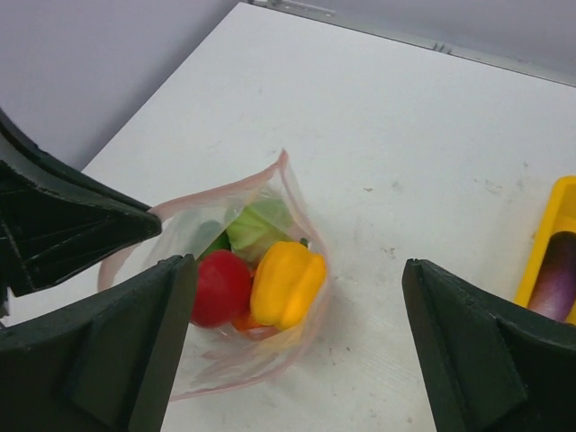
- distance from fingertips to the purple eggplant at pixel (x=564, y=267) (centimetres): 36.1
